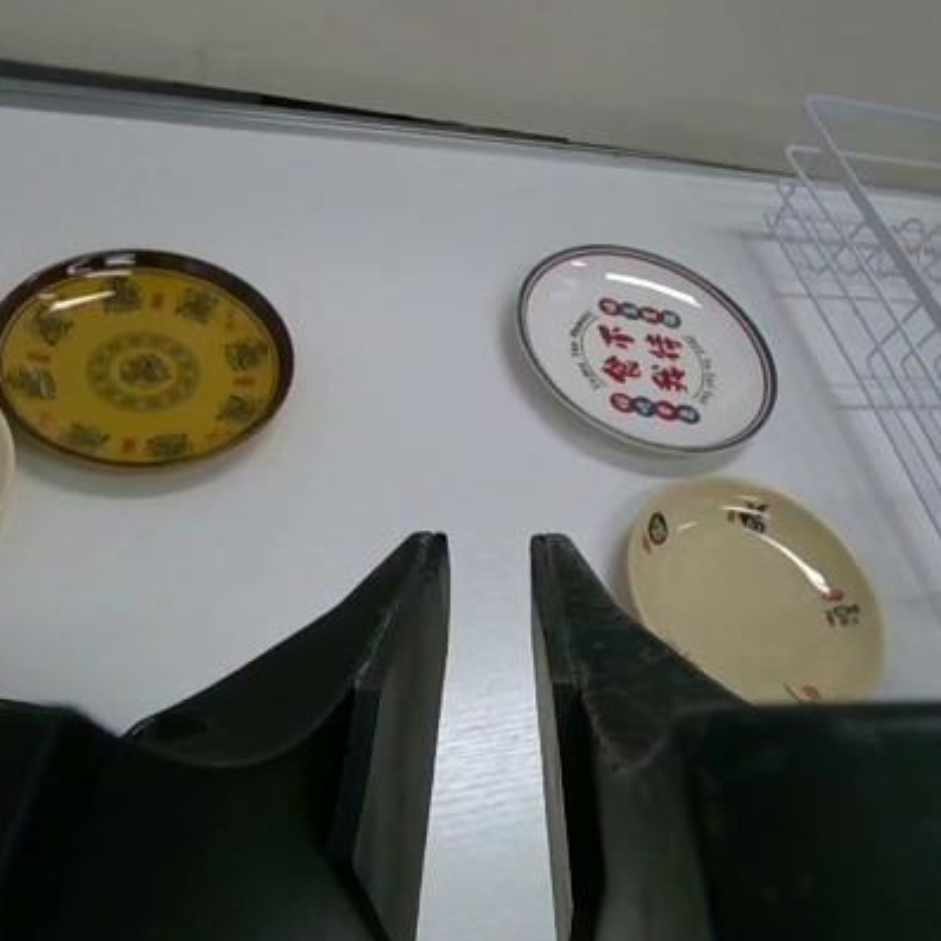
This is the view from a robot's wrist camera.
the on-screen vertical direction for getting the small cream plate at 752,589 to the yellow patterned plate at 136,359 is up
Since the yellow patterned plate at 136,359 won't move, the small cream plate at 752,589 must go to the left in the image to meet it.
